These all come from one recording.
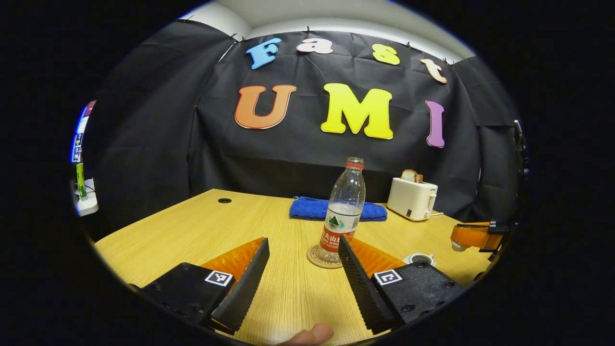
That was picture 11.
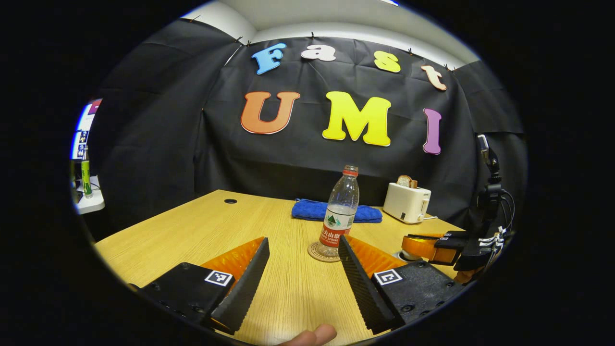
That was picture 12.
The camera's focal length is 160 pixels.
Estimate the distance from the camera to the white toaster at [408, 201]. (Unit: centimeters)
around 48.5 centimetres
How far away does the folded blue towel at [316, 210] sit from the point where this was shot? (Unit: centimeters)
around 52.7 centimetres
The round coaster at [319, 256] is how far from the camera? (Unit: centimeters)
around 27.0 centimetres
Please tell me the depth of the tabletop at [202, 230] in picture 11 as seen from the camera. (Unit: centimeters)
around 26.6 centimetres
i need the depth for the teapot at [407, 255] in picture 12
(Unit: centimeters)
around 20.8 centimetres
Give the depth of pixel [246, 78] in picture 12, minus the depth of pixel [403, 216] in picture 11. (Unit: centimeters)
15.5 centimetres
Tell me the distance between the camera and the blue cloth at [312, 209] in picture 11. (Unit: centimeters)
around 48.4 centimetres
